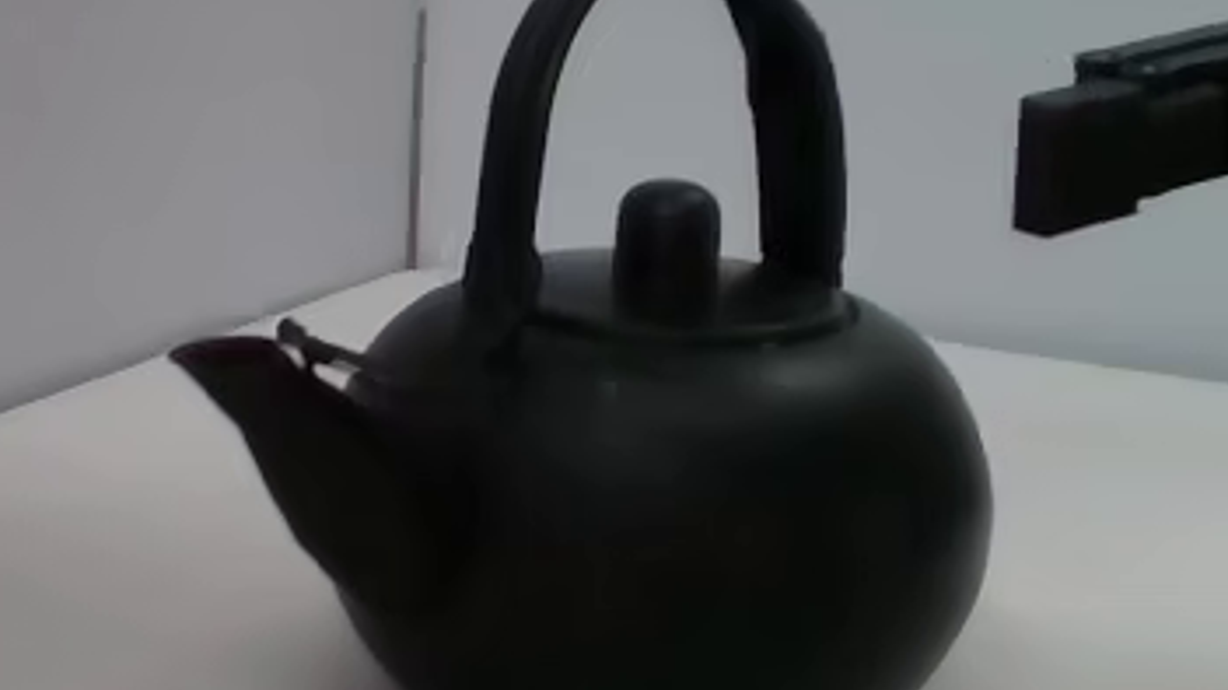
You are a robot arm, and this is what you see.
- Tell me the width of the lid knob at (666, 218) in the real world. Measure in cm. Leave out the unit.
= 2.0
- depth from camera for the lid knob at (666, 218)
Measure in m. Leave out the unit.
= 0.410
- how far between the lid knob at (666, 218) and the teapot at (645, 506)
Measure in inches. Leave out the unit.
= 2.5
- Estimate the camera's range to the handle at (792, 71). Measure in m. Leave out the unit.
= 0.432
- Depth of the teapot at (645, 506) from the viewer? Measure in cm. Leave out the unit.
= 37.9
